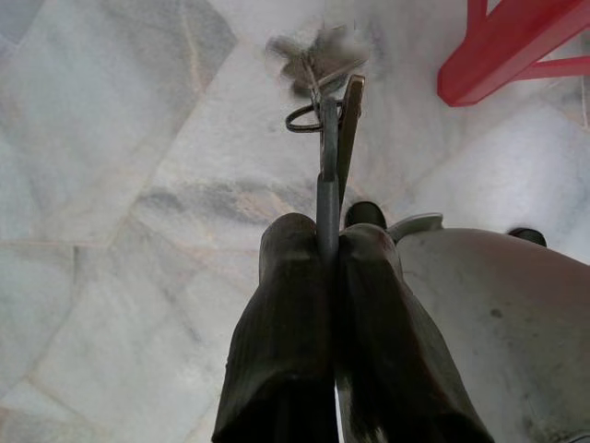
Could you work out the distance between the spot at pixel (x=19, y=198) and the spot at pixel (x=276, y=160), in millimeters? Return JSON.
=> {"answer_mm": 495}
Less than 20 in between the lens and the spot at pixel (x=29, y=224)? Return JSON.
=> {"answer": false}
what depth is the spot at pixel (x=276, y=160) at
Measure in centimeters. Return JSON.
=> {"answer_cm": 63.7}
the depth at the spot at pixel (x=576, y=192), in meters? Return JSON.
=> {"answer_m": 0.595}
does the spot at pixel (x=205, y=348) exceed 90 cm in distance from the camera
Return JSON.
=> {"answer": false}
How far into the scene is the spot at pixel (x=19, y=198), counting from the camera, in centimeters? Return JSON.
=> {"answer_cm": 70.1}
